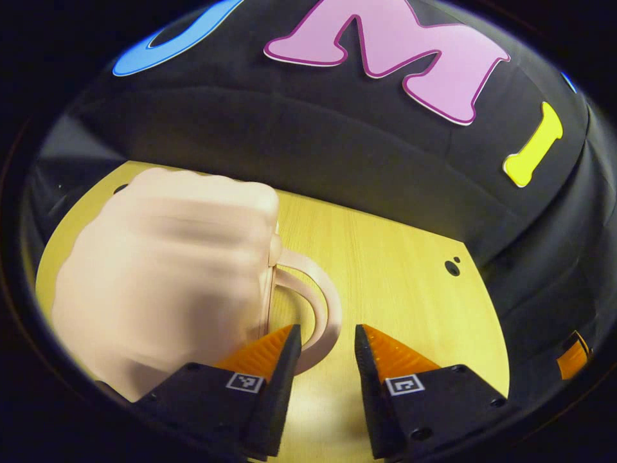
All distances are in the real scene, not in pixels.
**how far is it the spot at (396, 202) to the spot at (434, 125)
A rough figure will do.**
Close to 227 millimeters.

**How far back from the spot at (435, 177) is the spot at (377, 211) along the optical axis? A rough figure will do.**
Looks like 129 millimeters.

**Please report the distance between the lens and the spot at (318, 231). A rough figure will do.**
Roughly 429 millimeters.

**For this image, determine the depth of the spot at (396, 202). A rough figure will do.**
Maybe 440 millimeters.

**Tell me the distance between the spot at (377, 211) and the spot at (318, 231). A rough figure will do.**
It's about 163 millimeters.

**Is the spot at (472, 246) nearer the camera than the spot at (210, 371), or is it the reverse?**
the spot at (210, 371)

